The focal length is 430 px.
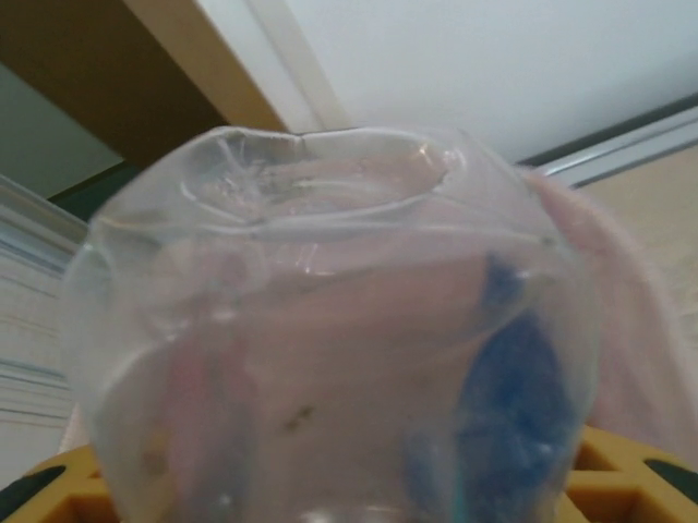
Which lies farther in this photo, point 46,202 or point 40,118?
point 40,118

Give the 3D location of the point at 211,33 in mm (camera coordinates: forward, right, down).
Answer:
(366, -116, -196)

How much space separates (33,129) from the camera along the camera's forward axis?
1.676 meters

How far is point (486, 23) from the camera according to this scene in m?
0.400

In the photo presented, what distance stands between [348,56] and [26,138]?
185.2cm

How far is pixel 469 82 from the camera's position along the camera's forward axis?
455 millimetres

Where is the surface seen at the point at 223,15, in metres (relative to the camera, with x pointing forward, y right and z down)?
(0.357, -0.103, -0.206)

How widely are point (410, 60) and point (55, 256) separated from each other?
0.407 meters

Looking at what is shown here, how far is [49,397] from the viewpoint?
1.243ft

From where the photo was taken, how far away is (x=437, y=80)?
0.448m

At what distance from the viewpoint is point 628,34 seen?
43.3cm

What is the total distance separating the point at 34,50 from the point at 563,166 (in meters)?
1.693

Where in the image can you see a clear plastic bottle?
[328,361]

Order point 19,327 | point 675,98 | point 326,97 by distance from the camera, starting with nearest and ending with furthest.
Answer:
point 19,327, point 326,97, point 675,98

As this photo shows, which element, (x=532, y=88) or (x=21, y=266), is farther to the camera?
(x=532, y=88)

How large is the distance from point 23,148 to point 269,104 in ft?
6.010

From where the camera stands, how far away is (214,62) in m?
0.388

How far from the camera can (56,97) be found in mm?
1559
